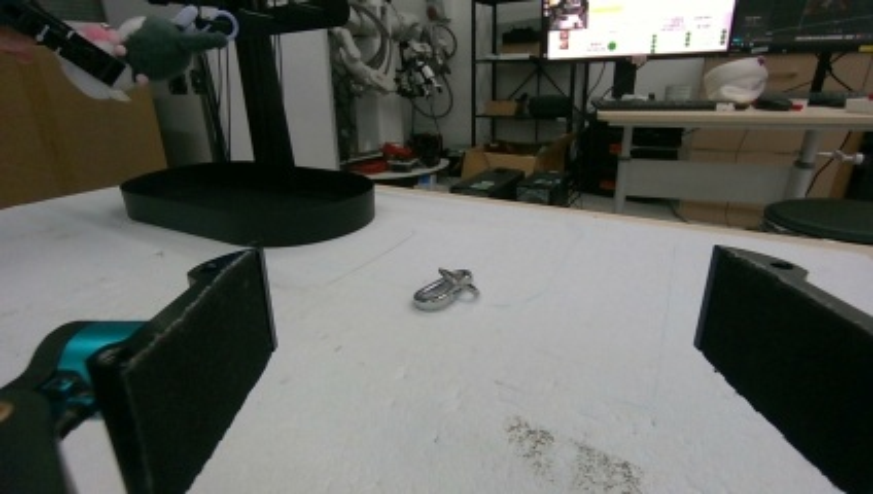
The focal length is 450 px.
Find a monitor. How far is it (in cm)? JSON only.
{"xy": [596, 29], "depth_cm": 154.0}
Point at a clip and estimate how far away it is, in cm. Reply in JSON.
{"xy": [435, 297], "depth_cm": 27.3}
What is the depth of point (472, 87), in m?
3.070
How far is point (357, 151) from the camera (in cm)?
327.0
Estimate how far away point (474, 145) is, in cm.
336.3
